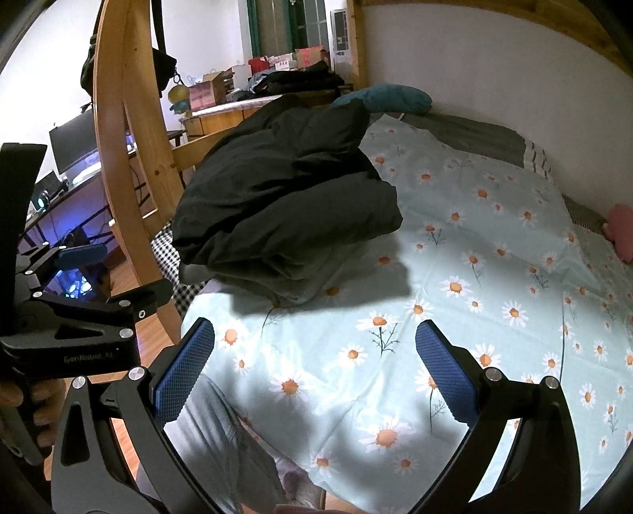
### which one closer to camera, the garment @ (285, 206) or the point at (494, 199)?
the garment @ (285, 206)

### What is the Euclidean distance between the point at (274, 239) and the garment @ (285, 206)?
42 mm

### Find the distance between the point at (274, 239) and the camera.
281 mm

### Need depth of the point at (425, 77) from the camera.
870 mm

